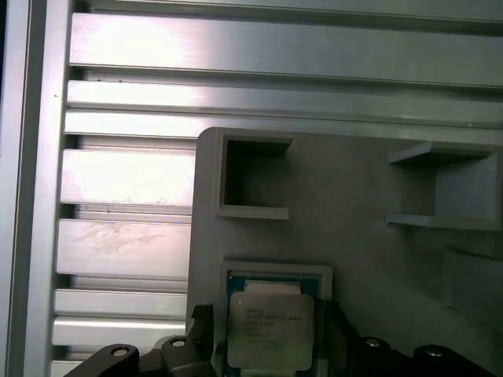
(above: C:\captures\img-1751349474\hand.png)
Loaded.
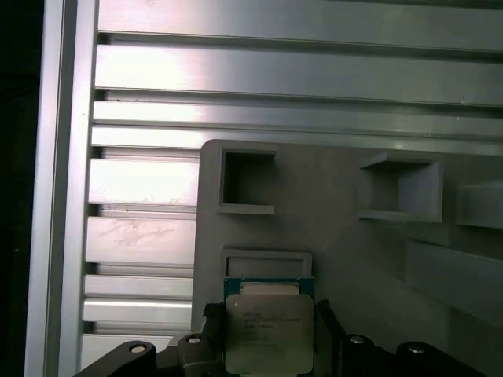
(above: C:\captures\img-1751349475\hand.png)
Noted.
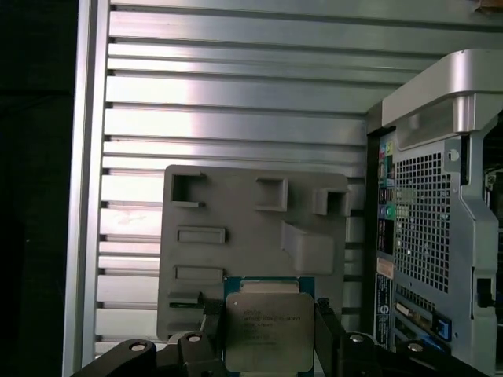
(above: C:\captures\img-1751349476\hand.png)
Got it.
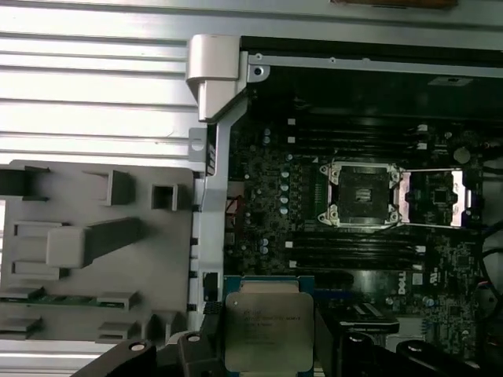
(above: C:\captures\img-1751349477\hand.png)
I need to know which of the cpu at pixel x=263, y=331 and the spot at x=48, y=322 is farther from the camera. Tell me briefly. Looks like the spot at x=48, y=322.
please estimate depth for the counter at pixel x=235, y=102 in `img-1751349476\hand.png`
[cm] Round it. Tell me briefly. Roughly 38 cm.
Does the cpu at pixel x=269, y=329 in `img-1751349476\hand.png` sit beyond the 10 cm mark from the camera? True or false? true
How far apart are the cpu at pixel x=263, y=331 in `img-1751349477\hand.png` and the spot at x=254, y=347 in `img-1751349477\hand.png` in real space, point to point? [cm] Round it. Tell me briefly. Roughly 1 cm.
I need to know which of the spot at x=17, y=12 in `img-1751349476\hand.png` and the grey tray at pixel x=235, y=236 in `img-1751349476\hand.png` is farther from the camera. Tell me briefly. The spot at x=17, y=12 in `img-1751349476\hand.png`, I'd say.
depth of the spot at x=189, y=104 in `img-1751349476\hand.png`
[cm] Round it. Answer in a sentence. That's 38 cm.
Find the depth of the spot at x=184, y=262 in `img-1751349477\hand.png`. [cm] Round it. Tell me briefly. 37 cm from the camera.
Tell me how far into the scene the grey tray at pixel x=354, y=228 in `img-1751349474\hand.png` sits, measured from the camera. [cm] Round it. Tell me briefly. Close to 17 cm.
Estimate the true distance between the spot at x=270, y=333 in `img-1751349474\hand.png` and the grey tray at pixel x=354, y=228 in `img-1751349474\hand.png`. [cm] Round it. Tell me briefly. About 7 cm.
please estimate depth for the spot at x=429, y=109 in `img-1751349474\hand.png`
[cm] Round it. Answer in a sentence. It's 18 cm away.
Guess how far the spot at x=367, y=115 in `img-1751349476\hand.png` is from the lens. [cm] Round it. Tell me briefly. Around 36 cm.
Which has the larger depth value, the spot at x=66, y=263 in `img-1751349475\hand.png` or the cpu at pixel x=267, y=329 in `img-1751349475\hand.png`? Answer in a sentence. The more distant is the spot at x=66, y=263 in `img-1751349475\hand.png`.
